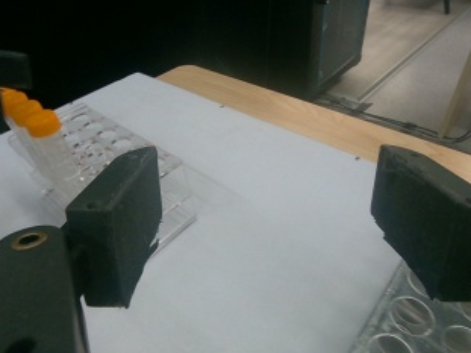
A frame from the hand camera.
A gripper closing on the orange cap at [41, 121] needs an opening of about 2 cm.
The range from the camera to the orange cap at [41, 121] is 22 cm.
